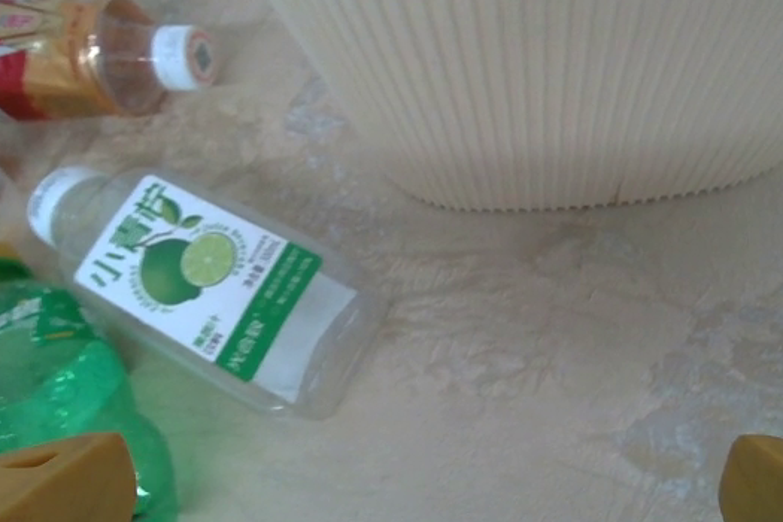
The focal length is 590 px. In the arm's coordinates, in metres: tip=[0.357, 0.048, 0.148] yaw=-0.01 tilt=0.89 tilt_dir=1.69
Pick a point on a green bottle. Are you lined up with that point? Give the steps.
Green bottle: pixel (38, 388)
Spot straight below the gripper: (487, 488)
Gap right in the image: about -0.154 m
Gap up in the image: about 0.031 m
Image right, in the arm's axes = (cos(yaw), sin(yaw)) = (cos(-0.01), sin(-0.01)) = (1.000, -0.010)
Image up, in the arm's axes = (-sin(yaw), cos(yaw)) = (0.010, 1.000)
Move = gap right * image right + gap up * image up = -0.154 * (1.000, -0.010) + 0.031 * (0.010, 1.000) = (-0.154, 0.033) m
Goal = tip + move = (0.357, 0.048) + (-0.154, 0.033) = (0.203, 0.081) m
Distance to move = sqrt((-0.154)^2 + 0.033^2) = 0.157 m
Lined up (within 0.02 m)? 0.157 >= 0.02, so no
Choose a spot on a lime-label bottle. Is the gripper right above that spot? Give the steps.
Lime-label bottle: pixel (202, 284)
Spot straight below the gripper: (487, 488)
Gap right in the image: about -0.102 m
Gap up in the image: about 0.071 m
Image right, in the arm's axes = (cos(yaw), sin(yaw)) = (cos(-0.01), sin(-0.01)) = (1.000, -0.010)
Image up, in the arm's axes = (-sin(yaw), cos(yaw)) = (0.010, 1.000)
Move = gap right * image right + gap up * image up = -0.102 * (1.000, -0.010) + 0.071 * (0.010, 1.000) = (-0.101, 0.072) m
Goal = tip + move = (0.357, 0.048) + (-0.101, 0.072) = (0.256, 0.120) m
Distance to move = sqrt((-0.101)^2 + 0.072^2) = 0.124 m
Lined up (within 0.02 m)? 0.124 >= 0.02, so no
